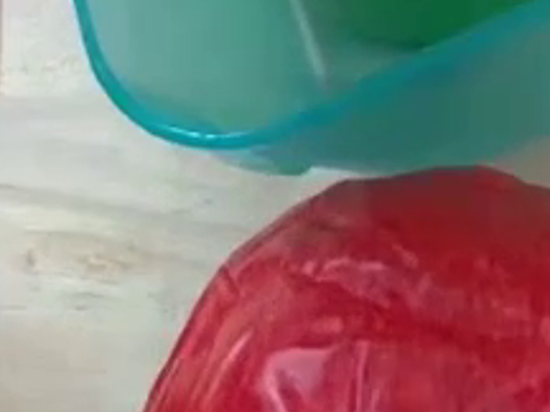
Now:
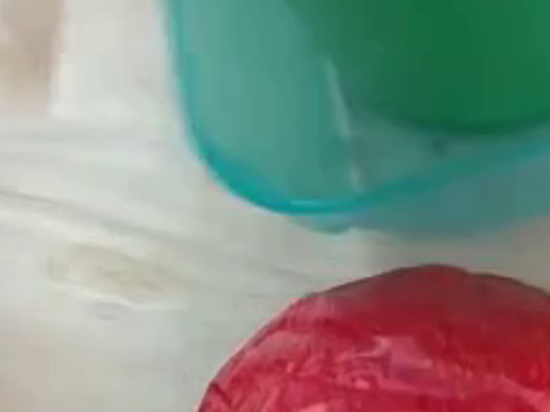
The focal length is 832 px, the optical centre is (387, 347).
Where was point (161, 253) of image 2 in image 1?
[135, 229]
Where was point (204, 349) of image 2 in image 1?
hidden
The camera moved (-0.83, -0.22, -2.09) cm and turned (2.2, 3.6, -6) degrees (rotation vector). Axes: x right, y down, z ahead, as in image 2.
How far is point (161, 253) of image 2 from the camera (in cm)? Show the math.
In image 1: (135, 229)
Lens distortion: small
Corrected for the turn = (135, 229) rotated by (-2.2, -3.6, 6) degrees = (91, 230)
Parallax in x = 91 − 161 = -70 px
Pixels from centre = 91 − 387 = -296 px
Depth = (focal length × move right − pixels from centre × move ahead) / parallax = (832 × (-0.83) − (-296) × (-2.09)) / (-70) = (-690.56 − 618.64) / (-70) = -1309.2 / (-70) = 18.7 cm
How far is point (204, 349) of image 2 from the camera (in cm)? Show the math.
In image 1: hidden, so can't triangulate
Depth by eye ≈ 18.1 cm
